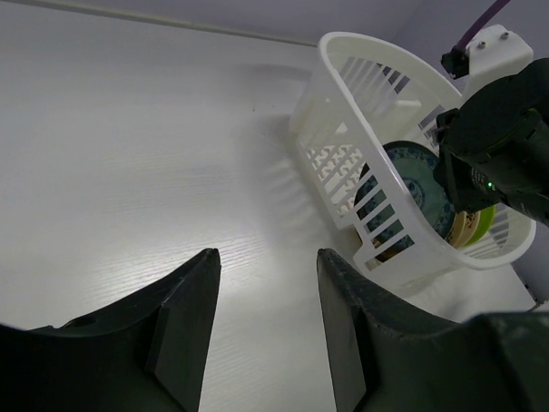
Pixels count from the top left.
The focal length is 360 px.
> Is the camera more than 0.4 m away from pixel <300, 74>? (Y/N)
Y
